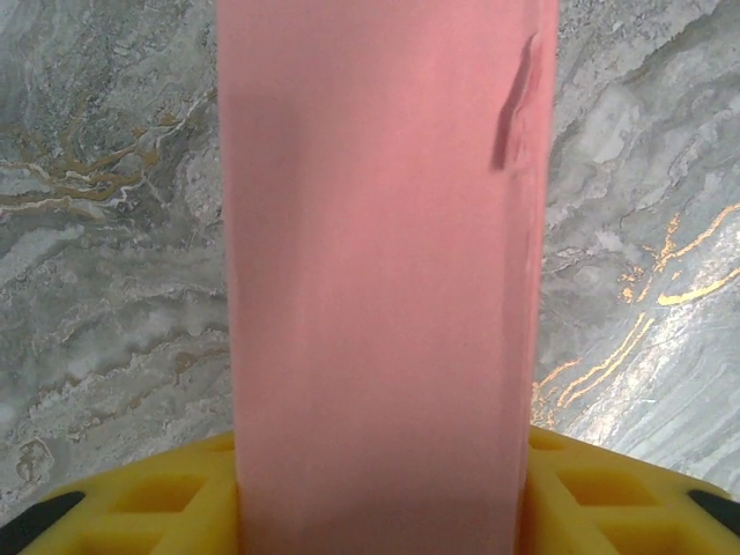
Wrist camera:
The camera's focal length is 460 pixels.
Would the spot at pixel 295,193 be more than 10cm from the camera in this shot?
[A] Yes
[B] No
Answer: B
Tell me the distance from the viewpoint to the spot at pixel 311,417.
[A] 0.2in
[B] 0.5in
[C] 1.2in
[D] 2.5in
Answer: D
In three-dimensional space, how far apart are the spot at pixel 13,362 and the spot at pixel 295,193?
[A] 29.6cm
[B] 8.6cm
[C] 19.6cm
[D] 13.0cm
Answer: C
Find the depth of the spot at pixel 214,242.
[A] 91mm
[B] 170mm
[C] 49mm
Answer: B
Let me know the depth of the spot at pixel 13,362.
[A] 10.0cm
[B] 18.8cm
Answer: B
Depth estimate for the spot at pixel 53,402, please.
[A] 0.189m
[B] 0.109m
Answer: A
